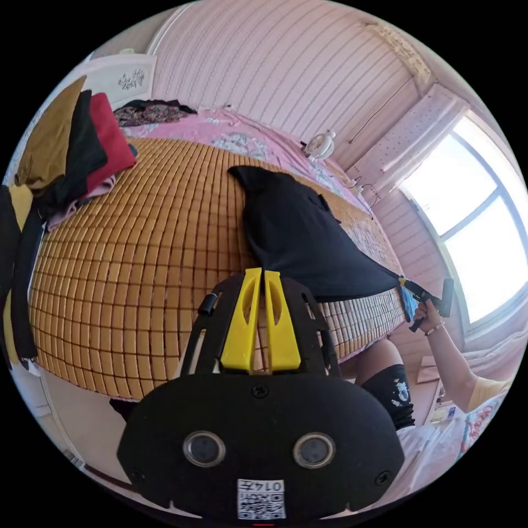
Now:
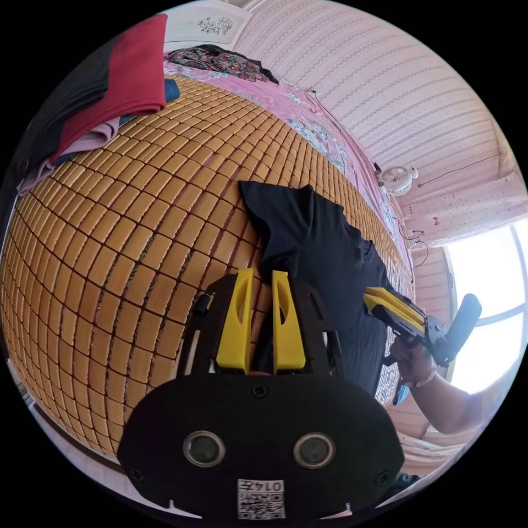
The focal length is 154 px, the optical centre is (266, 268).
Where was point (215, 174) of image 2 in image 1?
[176, 189]
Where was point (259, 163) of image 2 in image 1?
[198, 177]
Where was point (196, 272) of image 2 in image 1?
[181, 231]
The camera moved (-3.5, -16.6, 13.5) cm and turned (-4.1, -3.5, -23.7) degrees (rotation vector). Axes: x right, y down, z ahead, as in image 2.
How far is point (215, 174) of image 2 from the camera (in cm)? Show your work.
Match in image 1: (176, 189)
Lens distortion: too large to triangulate
Depth by eye ≈ 19.1 cm
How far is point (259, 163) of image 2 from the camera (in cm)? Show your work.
Match in image 1: (198, 177)
Lens distortion: too large to triangulate
Depth by eye ≈ 23.9 cm
